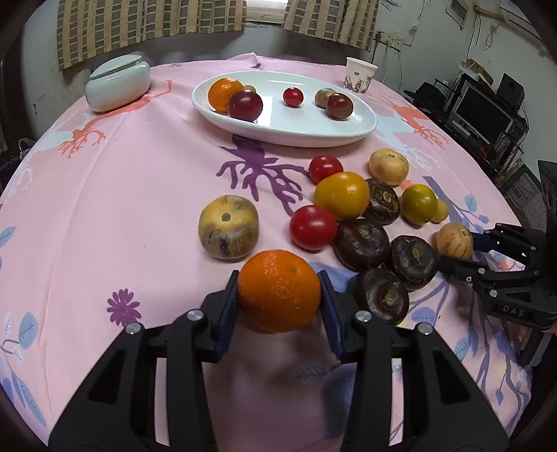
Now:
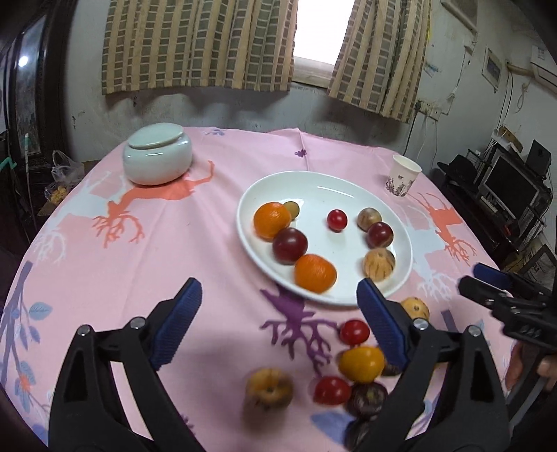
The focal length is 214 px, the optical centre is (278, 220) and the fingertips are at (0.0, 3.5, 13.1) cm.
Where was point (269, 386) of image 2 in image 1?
[224, 213]
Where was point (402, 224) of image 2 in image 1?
[361, 101]
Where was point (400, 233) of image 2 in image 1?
[361, 106]
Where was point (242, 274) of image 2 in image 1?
[200, 137]
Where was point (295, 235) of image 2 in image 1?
[249, 95]
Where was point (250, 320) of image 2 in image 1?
[206, 170]
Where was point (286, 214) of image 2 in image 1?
[238, 85]
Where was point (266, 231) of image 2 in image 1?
[221, 100]
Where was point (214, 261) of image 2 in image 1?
[172, 134]
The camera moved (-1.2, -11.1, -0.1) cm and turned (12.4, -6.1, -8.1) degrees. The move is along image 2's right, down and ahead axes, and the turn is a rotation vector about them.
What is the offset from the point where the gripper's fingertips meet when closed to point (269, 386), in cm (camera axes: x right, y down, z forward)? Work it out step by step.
Match in image 1: (224, 213)
Lens distortion: too large to triangulate
Depth by eye ≈ 13.0 cm
Right of the camera ≈ -0.7 cm
Down from the camera ≈ 13.0 cm
From the fingertips = (right, down, depth) - fingertips = (-0.7, 13.0, 13.0) - (0.0, 3.5, 13.1) = (-0.7, 9.5, -0.1) cm
If I closed now, would that point be between the fingertips? no
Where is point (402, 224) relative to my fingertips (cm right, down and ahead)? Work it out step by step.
Match in image 1: (361, 101)
Lens distortion: too large to triangulate
Depth by eye ≈ 30.3 cm
Right of the camera ≈ 19.8 cm
Down from the camera ≈ 0.6 cm
From the fingertips = (right, down, depth) - fingertips = (19.8, 0.6, 30.3) - (0.0, 3.5, 13.1) = (19.8, -2.9, 17.2) cm
If I closed now, would that point be between the fingertips? no
